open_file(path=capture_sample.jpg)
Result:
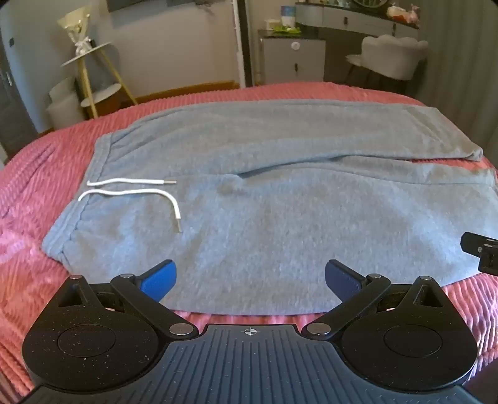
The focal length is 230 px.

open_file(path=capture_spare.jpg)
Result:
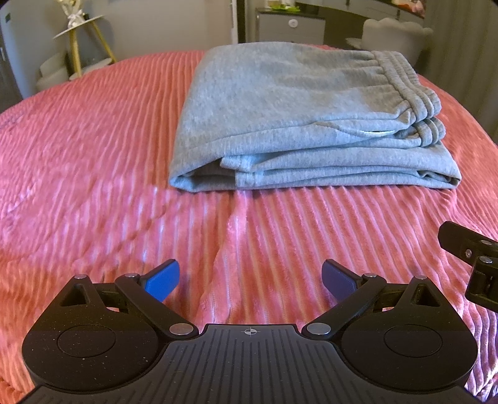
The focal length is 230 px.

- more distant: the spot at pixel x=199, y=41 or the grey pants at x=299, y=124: The spot at pixel x=199, y=41
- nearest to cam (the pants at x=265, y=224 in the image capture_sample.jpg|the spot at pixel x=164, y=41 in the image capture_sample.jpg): The pants at x=265, y=224 in the image capture_sample.jpg
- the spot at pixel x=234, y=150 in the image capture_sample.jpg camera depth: 352 mm
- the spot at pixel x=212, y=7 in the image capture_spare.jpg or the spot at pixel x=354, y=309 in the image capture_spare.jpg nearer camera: The spot at pixel x=354, y=309 in the image capture_spare.jpg
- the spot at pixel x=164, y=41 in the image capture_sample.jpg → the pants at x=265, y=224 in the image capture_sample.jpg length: 1864 mm
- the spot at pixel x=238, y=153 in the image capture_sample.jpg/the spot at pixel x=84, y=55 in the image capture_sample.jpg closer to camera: The spot at pixel x=238, y=153 in the image capture_sample.jpg
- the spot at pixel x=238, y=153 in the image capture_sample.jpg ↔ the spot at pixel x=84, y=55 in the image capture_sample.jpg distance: 1674 mm
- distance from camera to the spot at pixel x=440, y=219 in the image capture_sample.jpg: 276 mm
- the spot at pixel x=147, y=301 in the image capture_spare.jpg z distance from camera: 70 mm
